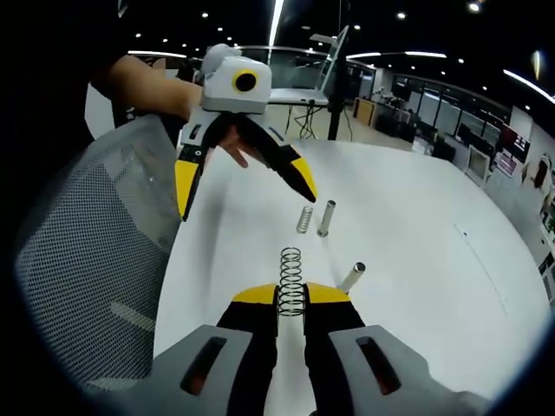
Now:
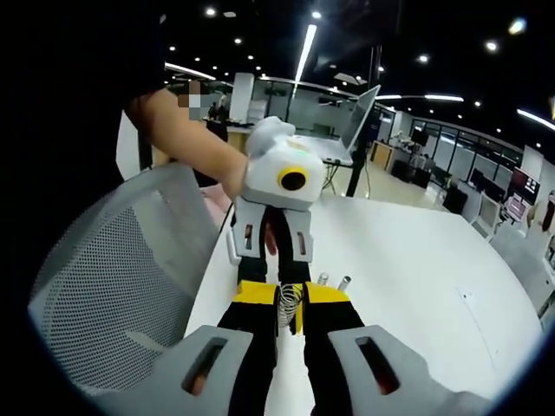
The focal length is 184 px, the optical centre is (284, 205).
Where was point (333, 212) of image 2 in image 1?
[314, 153]
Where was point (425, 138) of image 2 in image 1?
[408, 93]
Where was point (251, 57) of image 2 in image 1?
[220, 29]
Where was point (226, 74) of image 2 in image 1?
[197, 49]
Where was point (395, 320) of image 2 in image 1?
[396, 254]
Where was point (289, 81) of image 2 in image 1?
[262, 47]
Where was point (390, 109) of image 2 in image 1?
[370, 67]
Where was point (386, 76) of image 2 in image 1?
[363, 33]
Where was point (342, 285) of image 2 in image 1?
[329, 212]
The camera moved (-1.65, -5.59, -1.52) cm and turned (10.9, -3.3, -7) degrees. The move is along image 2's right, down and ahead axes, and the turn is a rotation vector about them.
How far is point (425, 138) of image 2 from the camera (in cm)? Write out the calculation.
Same point in image 1: (408, 93)
Lens distortion: too large to triangulate
Estimated depth ~ 366.1 cm
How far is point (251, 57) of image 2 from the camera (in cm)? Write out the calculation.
Same point in image 1: (220, 29)
Lens distortion: too large to triangulate
Estimated depth ~ 396.6 cm
